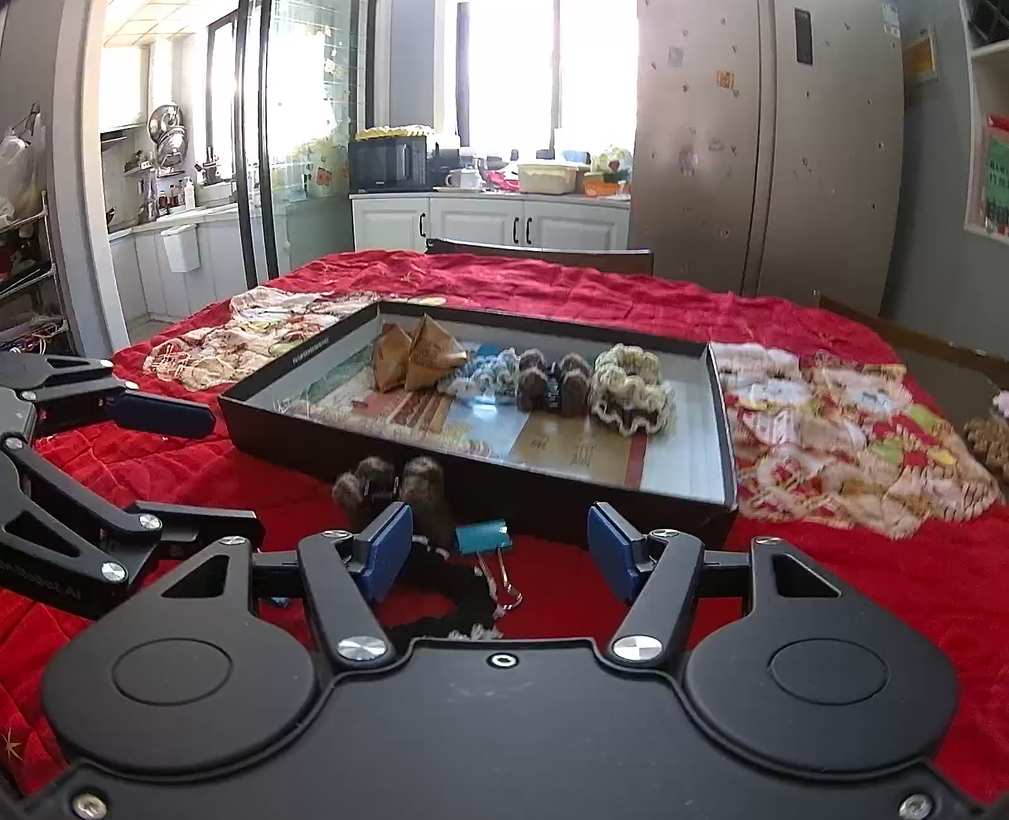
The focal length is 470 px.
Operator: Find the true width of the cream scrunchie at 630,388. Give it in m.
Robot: approx. 0.058m
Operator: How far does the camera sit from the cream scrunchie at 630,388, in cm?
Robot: approx. 30.0cm
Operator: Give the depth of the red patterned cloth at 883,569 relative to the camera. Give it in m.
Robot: approx. 0.189m
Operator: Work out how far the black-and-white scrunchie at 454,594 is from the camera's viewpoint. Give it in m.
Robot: approx. 0.192m
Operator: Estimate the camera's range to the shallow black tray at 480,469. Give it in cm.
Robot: approx. 22.3cm
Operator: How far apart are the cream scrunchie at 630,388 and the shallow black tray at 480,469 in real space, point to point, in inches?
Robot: approx. 5.1in
